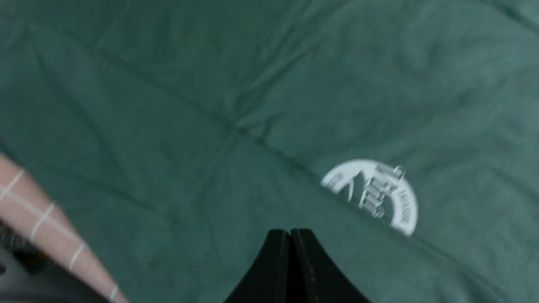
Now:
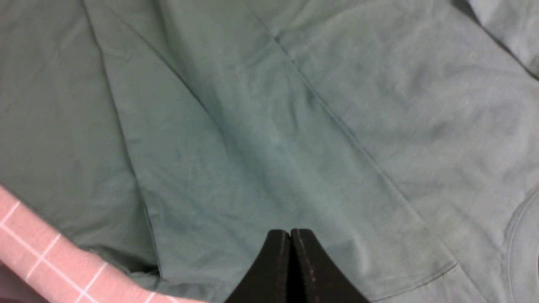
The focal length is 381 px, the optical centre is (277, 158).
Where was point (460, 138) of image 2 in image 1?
[491, 99]
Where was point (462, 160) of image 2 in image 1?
[496, 121]
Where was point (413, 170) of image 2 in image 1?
[445, 136]
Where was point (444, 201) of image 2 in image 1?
[481, 165]
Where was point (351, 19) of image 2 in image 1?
out of view
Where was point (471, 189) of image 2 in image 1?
[509, 150]
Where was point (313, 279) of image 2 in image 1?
on the gripper
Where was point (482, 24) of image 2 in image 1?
out of view
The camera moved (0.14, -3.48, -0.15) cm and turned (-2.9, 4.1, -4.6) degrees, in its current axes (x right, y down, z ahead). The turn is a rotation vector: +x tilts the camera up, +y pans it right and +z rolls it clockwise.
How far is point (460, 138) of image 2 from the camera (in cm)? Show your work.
In image 1: (491, 99)
Lens distortion: small
With the camera's turn undone = (491, 99) rotated by (2.9, -4.1, 4.6) degrees = (463, 98)
Disparity in y = 98 − 138 = -40 px
Pixels from centre = 98 − 158 = -60 px
Depth = (focal length × move down − pixels from centre × move ahead) / disparity = (381 × (-3.48) − (-60) × (-0.15)) / (-40) = (-1325.88 − 9) / (-40) = -1334.88 / (-40) = 33.4 cm
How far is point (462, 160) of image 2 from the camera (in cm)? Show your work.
In image 1: (496, 121)
Lens distortion: small
With the camera's turn undone = (496, 121) rotated by (2.9, -4.1, 4.6) degrees = (465, 119)
Disparity in y = 119 − 160 = -41 px
Pixels from centre = 119 − 158 = -39 px
Depth = (focal length × move down − pixels from centre × move ahead) / disparity = (381 × (-3.48) − (-39) × (-0.15)) / (-41) = (-1325.88 − 5.85) / (-41) = -1331.73 / (-41) = 32.5 cm
